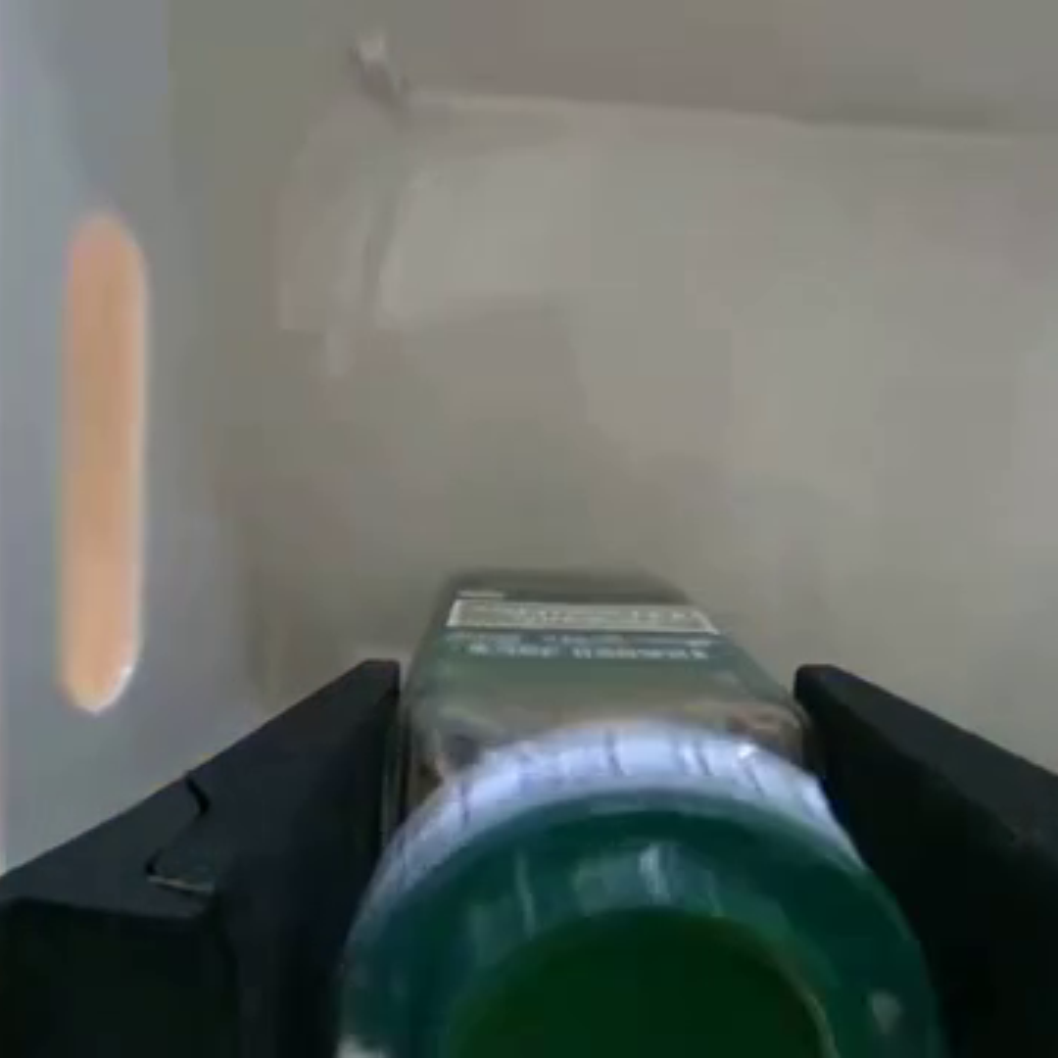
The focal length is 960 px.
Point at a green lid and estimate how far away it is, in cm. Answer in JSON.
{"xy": [630, 906], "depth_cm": 6.2}
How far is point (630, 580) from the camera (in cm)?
17.1
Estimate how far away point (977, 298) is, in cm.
16.4
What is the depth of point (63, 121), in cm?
16.0
